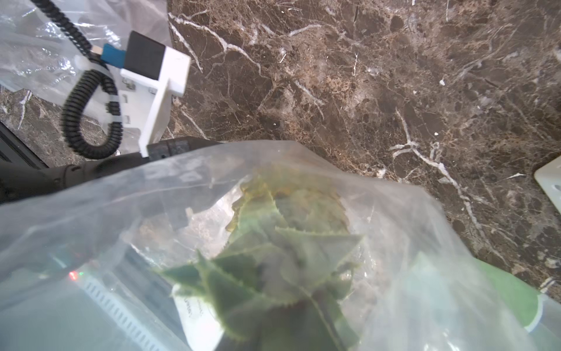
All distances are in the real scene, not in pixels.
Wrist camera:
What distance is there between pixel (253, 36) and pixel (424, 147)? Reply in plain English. As the crow flies, pixel (253, 36) to pixel (424, 147) is 26.1 cm.
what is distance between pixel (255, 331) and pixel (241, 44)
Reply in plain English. The distance from pixel (255, 331) to pixel (241, 44) is 29.6 cm.
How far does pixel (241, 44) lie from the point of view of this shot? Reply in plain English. The depth of pixel (241, 44) is 26.8 cm.
